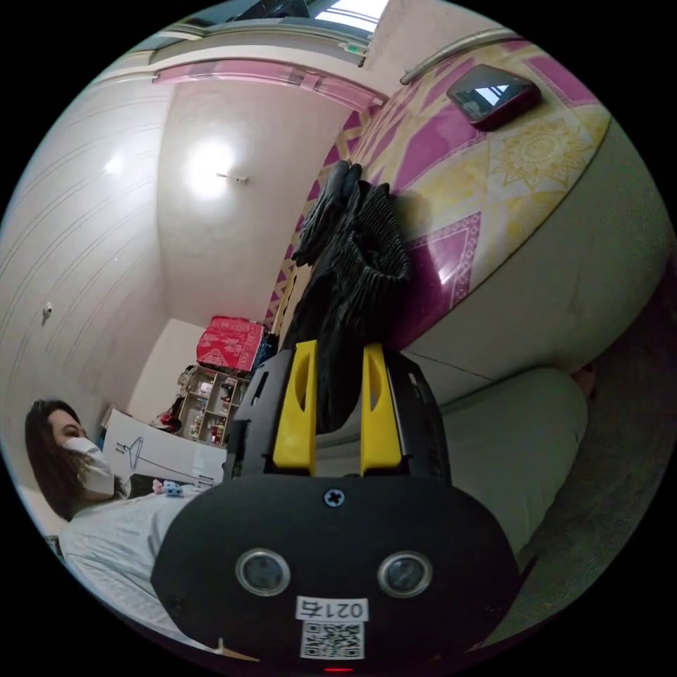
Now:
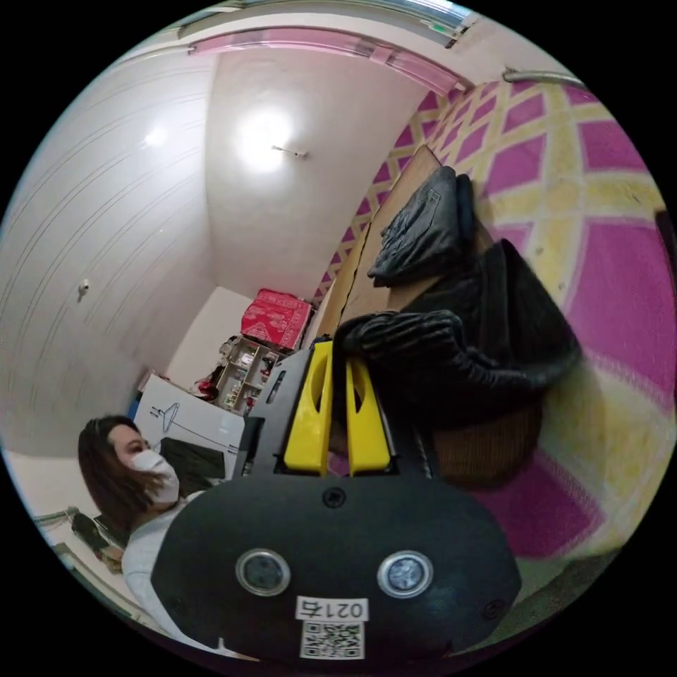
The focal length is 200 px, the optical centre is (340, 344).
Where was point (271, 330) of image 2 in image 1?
[226, 355]
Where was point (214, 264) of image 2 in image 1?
[166, 295]
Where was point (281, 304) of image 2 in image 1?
[234, 328]
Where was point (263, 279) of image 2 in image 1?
[214, 306]
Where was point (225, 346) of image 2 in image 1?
[183, 377]
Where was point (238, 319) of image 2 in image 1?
[193, 348]
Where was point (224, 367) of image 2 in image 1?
[184, 398]
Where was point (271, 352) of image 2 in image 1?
[229, 377]
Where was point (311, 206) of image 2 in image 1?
[253, 228]
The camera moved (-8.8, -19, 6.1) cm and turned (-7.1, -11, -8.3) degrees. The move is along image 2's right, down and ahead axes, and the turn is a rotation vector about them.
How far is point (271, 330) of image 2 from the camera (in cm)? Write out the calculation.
Same point in image 1: (226, 355)
Lens distortion: too large to triangulate
Estimated depth ≈ 299.7 cm
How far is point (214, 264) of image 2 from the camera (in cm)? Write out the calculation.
Same point in image 1: (166, 295)
Lens distortion: too large to triangulate
Estimated depth ≈ 282.4 cm
